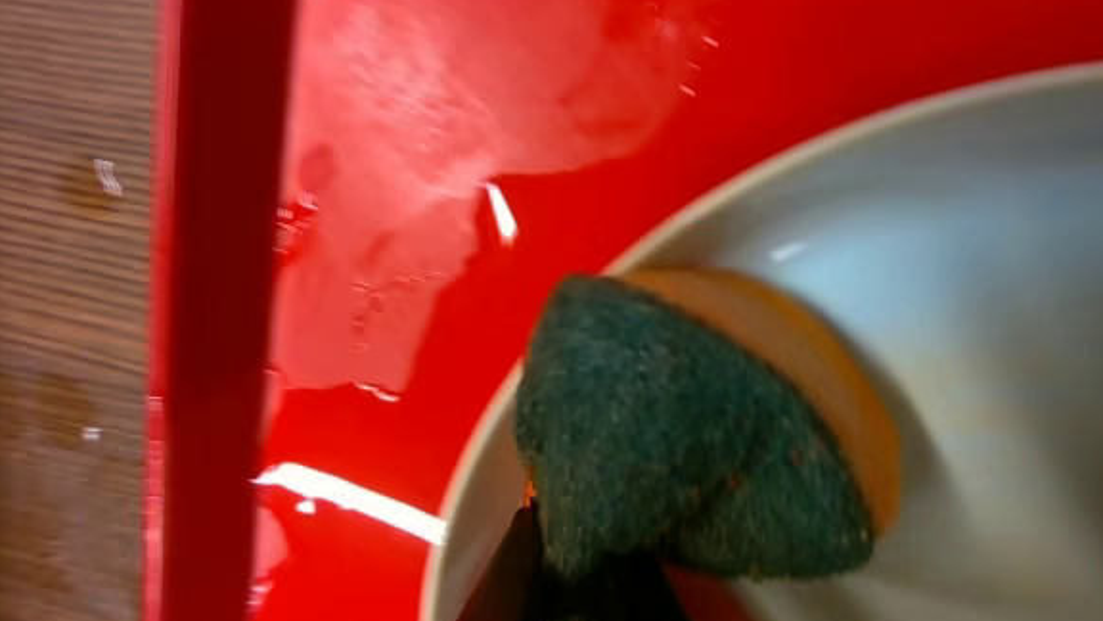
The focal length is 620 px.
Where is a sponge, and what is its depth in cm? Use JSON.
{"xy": [707, 434], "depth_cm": 7.9}
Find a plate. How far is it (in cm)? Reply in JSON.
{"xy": [971, 225], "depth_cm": 8.6}
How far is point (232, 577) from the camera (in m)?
0.13
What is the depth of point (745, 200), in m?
0.09
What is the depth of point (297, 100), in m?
0.11
